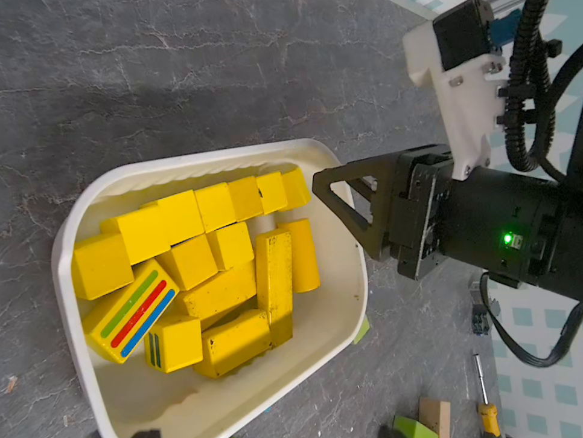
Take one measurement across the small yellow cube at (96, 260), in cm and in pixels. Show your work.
True size ~ 3.1 cm
Opposite edges: (90, 239), (107, 293)
Size in pixels = sqrt((107 - 90)**2 + (293 - 239)**2) = 57 px
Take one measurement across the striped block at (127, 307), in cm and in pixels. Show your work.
True size ~ 3.1 cm
Opposite edges: (112, 294), (151, 327)
Size in pixels = sqrt((151 - 112)**2 + (327 - 294)**2) = 51 px
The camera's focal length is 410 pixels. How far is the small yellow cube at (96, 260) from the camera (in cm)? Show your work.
Distance from the camera = focal length * true size / size in pixels = 410 * 3.1 / 57 = 22.3 cm
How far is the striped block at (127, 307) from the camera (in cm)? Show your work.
Distance from the camera = focal length * true size / size in pixels = 410 * 3.1 / 51 = 24.9 cm
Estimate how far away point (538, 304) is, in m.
0.699
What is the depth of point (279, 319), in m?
0.334
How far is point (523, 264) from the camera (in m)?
0.218
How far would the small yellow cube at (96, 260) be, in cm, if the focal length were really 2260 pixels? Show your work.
Distance from the camera = focal length * true size / size in pixels = 2260 * 3.1 / 57 = 122.9 cm
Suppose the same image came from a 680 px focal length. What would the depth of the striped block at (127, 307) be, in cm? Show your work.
Distance from the camera = focal length * true size / size in pixels = 680 * 3.1 / 51 = 41.3 cm
